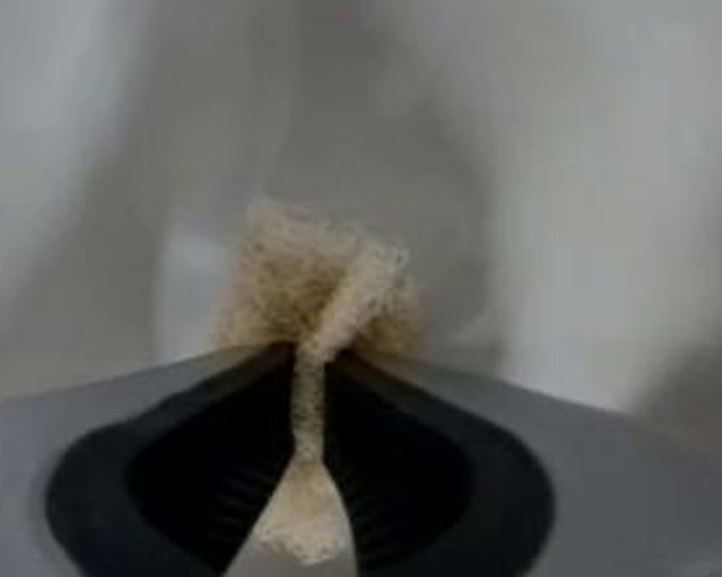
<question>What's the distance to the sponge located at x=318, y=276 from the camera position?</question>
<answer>117 millimeters.</answer>
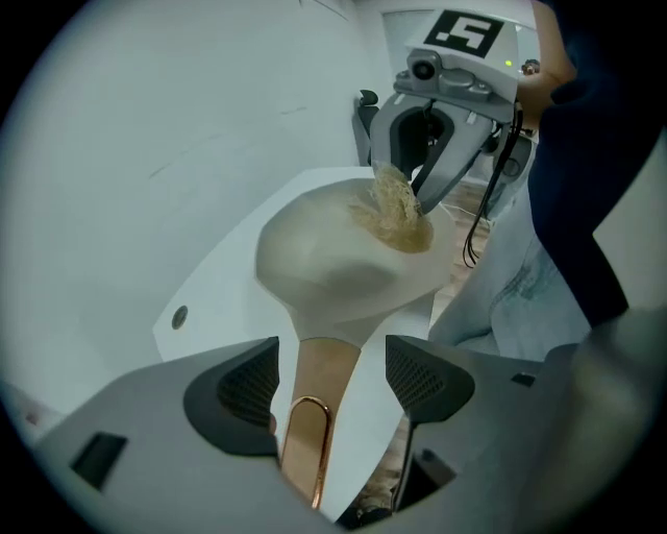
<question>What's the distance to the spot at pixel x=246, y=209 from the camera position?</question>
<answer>782 millimeters.</answer>
